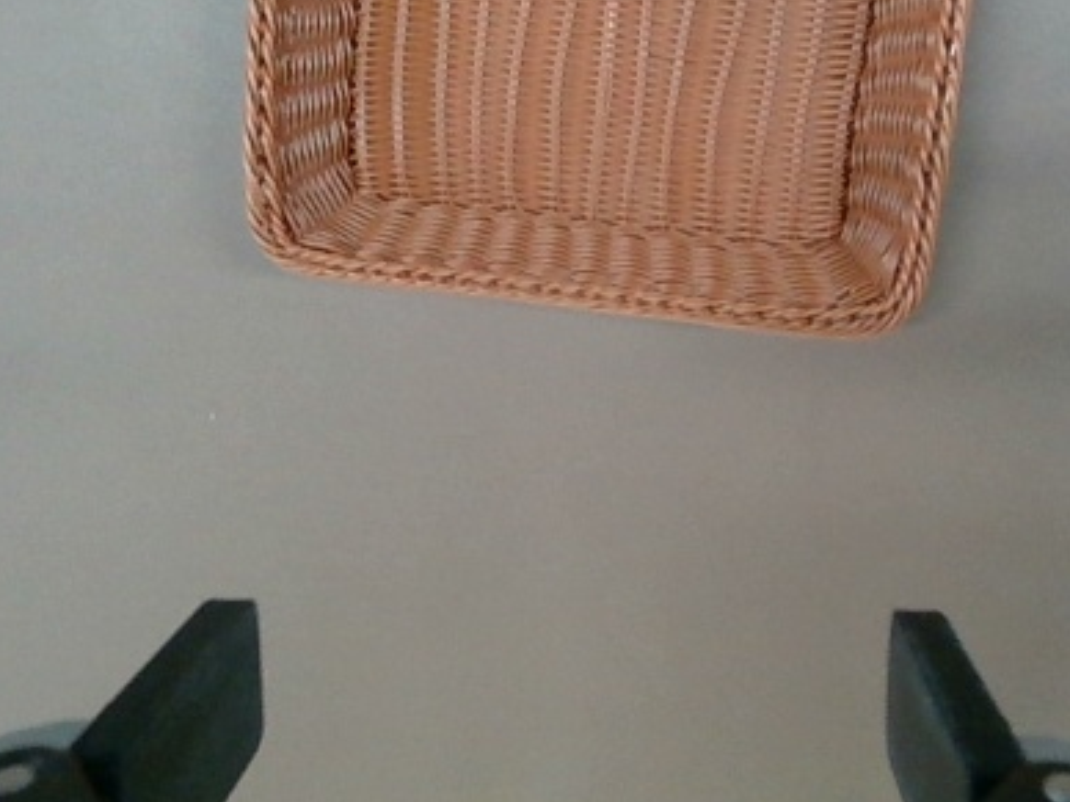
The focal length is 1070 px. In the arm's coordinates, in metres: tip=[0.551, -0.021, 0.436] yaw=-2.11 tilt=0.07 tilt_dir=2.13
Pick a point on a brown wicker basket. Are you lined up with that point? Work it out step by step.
Brown wicker basket: at (594, 48)
Spot straight below the gripper: (647, 270)
Error right in the image ≈ -0.027 m
Error up in the image ≈ 0.115 m
Image right, in the arm's axes = (cos(yaw), sin(yaw)) = (cos(-2.11), sin(-2.11)) = (-0.513, -0.858)
Image up, in the arm's axes = (-sin(yaw), cos(yaw)) = (0.858, -0.513)
Move = error right * image right + error up * image up = -0.027 * (-0.513, -0.858) + 0.115 * (0.858, -0.513) = (0.113, -0.036) m
Target = tip + move = (0.551, -0.021) + (0.113, -0.036) = (0.664, -0.057) m
Distance to move = sqrt(0.113^2 + (-0.036)^2) = 0.119 m
Lined up (within 0.02 m)? 0.119 >= 0.02, so no
